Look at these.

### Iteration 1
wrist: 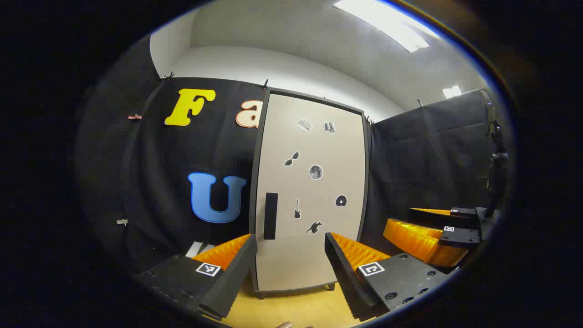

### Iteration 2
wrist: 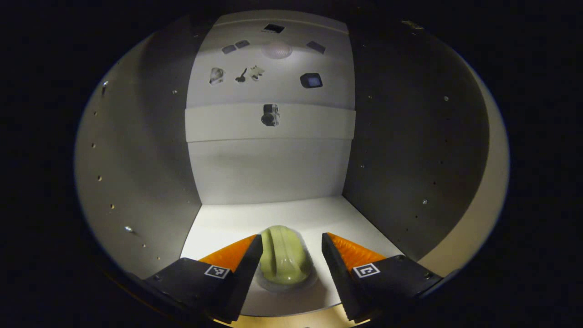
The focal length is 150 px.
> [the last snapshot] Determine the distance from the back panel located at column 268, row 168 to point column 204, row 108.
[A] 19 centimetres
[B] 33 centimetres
A
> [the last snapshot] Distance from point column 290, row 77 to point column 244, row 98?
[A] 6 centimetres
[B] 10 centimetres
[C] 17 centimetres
B
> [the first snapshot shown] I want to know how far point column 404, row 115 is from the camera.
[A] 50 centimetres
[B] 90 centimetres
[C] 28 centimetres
B
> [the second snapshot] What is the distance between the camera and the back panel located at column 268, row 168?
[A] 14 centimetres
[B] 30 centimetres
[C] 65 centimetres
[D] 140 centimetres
B
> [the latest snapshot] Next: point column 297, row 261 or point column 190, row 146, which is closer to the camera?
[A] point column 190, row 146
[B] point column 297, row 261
B
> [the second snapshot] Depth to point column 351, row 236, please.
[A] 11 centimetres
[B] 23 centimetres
B
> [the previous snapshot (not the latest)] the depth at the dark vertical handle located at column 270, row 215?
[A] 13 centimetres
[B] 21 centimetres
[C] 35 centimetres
C
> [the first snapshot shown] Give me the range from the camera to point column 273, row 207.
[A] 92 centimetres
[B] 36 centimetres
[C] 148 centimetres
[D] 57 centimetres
B
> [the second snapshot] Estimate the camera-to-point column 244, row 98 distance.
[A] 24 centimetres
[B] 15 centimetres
A
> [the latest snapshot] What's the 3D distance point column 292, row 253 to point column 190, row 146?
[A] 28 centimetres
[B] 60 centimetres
A
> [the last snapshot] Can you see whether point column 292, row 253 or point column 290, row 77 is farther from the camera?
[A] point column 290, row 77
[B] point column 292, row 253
A
